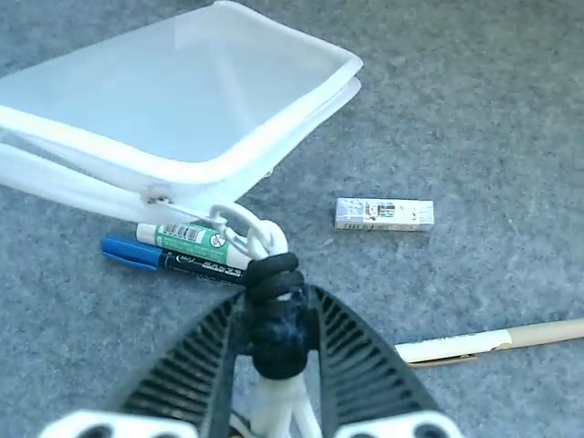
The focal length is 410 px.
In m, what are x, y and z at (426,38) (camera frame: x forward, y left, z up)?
(0.320, -0.096, 0.140)

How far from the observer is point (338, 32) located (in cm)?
32.5

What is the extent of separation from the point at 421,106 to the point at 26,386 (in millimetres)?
312

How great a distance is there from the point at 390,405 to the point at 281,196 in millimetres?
204

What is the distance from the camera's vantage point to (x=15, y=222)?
27.8 centimetres

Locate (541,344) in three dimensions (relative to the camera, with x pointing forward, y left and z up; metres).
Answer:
(0.240, -0.139, -0.073)

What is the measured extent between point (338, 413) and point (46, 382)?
0.23 metres

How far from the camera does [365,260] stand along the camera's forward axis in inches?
10.22

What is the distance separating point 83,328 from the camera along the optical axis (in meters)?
0.25

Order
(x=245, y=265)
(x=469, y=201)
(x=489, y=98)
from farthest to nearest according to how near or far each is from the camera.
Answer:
1. (x=489, y=98)
2. (x=469, y=201)
3. (x=245, y=265)

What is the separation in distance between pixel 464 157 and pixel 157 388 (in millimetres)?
255

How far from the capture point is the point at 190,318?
9.89 inches

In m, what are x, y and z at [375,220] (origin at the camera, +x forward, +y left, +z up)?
(0.254, -0.045, -0.001)

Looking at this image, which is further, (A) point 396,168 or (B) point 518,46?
(B) point 518,46

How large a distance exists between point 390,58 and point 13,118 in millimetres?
255

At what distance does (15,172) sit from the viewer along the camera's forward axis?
14.6 cm

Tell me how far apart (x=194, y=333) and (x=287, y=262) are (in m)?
0.03

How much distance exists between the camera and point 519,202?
0.27 meters

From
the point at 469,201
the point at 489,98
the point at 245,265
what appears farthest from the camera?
the point at 489,98

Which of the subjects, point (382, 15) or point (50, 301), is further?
point (382, 15)

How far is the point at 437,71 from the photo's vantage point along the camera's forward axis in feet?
1.01

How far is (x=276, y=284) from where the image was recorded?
0.383ft

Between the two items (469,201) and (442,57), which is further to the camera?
(442,57)
